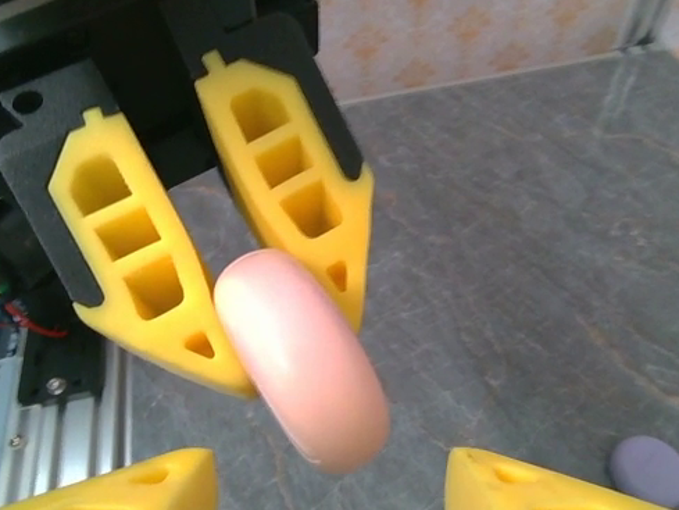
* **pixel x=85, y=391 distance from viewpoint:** 440 mm
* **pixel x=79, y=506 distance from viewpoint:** 69 mm
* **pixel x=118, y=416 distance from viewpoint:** 433 mm
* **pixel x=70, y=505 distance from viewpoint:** 69 mm
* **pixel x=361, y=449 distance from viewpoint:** 102 mm
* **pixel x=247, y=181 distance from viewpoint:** 114 mm
